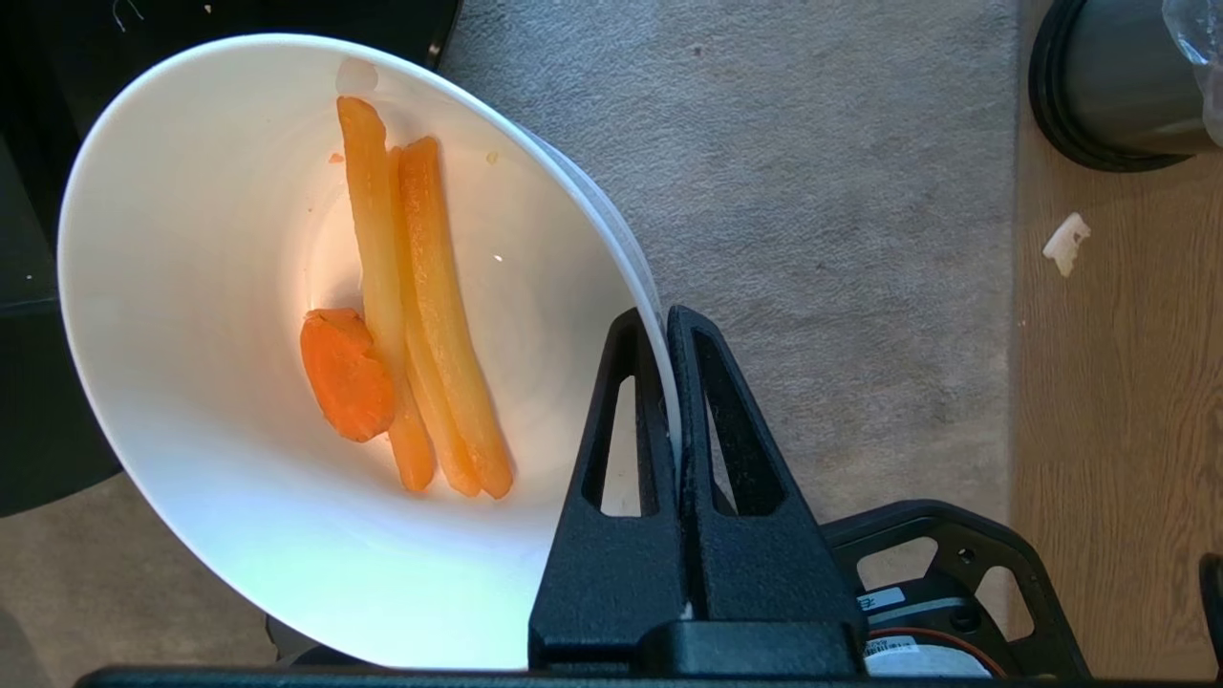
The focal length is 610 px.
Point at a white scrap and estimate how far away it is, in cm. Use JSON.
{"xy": [1066, 244], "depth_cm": 69.5}
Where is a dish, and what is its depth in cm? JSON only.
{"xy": [238, 286], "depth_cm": 13.6}
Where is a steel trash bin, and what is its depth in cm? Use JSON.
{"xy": [1117, 86], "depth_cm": 57.4}
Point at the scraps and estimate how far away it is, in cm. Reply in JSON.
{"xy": [410, 316], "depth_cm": 13.2}
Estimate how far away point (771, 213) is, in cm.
70.6
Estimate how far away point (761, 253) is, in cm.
71.9
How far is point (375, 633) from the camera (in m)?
0.135
